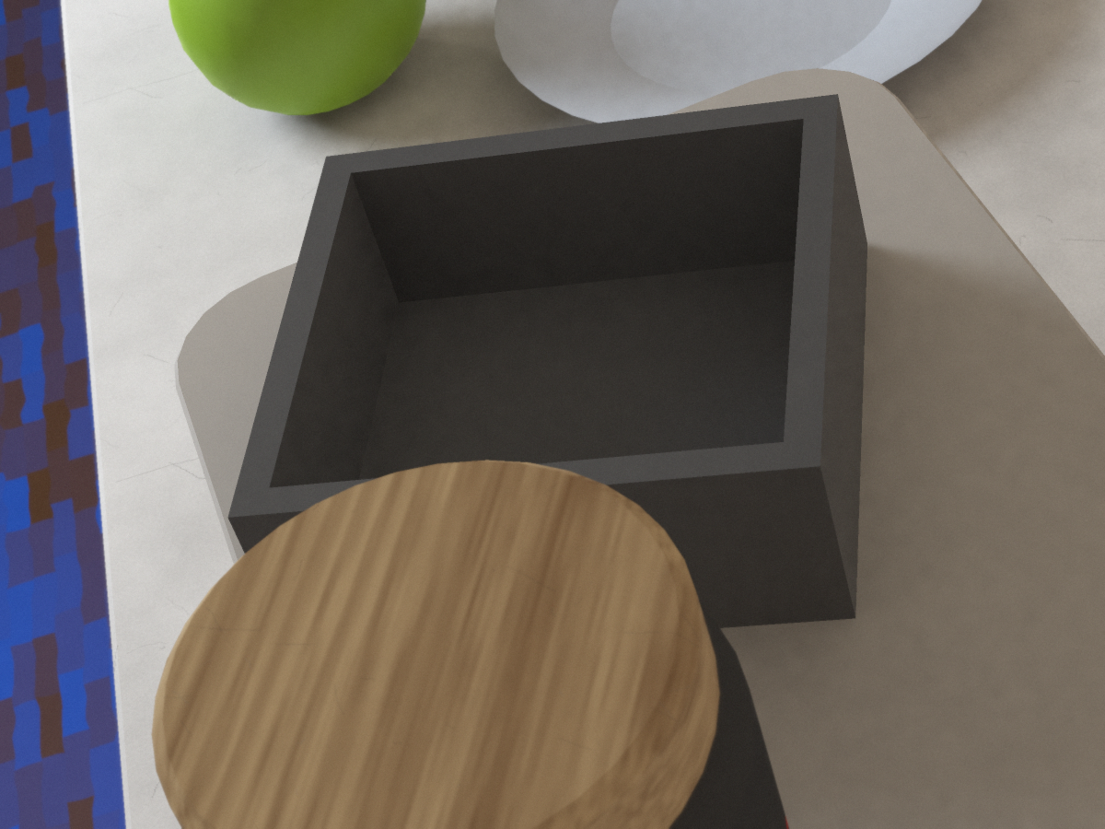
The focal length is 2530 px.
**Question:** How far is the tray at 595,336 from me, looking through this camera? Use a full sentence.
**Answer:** In this image, the depth of the tray at 595,336 is roughly 480 millimeters.

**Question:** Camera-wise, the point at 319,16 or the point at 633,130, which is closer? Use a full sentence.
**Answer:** Of the point at 633,130 and the point at 319,16, the one nearer the lens is the point at 633,130.

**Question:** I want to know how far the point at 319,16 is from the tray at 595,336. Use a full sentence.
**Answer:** Measured point to point, the point at 319,16 and the tray at 595,336 are 334 millimeters apart.

